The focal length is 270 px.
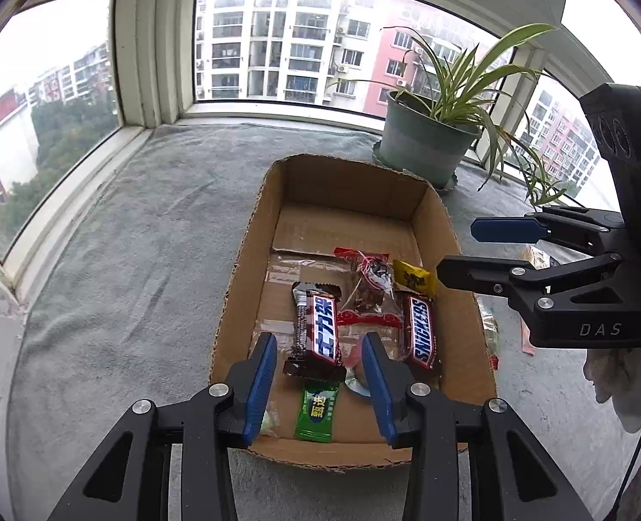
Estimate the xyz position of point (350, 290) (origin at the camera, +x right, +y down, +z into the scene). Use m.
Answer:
(0.023, 0.023, 0.205)

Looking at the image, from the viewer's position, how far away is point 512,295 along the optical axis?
0.099 metres

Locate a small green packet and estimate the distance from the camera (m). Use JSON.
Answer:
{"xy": [318, 409], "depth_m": 0.155}

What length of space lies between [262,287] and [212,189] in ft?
0.524

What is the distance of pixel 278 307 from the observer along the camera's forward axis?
209 millimetres

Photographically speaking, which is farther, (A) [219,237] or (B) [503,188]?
(B) [503,188]

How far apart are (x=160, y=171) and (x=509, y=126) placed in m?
0.638

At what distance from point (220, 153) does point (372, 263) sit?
290mm

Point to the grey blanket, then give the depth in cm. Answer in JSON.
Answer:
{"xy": [129, 264], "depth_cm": 21.4}

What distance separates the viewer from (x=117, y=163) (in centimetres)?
31.2

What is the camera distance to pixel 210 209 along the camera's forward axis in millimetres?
275

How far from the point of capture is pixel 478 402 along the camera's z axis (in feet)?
0.441

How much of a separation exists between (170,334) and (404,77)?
54.8 centimetres

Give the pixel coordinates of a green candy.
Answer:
[268,417]

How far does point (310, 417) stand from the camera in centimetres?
15.1

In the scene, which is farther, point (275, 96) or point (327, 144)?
point (275, 96)

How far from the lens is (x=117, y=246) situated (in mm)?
224

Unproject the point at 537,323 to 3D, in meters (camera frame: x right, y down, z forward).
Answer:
(0.086, 0.024, 0.076)

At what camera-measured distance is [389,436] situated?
6.3 centimetres

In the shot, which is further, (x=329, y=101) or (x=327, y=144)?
(x=329, y=101)

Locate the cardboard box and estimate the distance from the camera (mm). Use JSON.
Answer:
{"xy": [247, 260], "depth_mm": 176}
